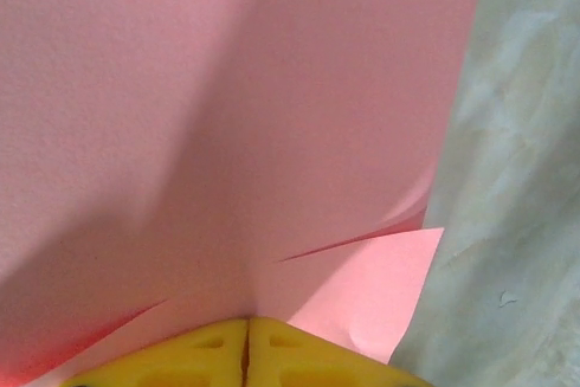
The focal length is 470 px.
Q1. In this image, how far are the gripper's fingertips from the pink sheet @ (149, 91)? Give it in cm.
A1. ~5.6 cm

